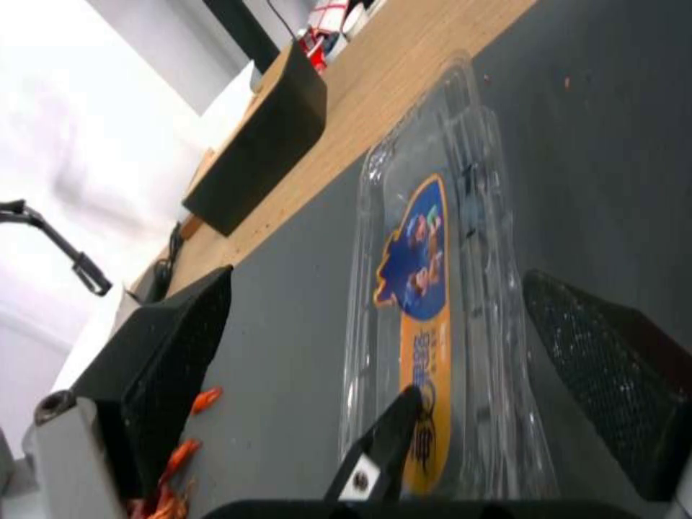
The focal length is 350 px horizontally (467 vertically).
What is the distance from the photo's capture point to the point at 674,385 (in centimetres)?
6.7

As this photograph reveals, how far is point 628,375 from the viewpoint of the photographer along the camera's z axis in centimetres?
7.6

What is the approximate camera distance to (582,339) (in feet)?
0.294

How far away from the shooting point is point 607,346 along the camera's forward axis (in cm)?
8.2

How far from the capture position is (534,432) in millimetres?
154

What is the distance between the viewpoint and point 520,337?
0.557ft

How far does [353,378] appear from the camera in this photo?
237mm

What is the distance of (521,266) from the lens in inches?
7.40

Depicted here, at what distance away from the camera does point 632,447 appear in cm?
7.5

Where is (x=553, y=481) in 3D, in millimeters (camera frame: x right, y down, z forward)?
(85, 67, 142)

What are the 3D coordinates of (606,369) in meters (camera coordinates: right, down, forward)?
(0.062, 0.019, 0.082)
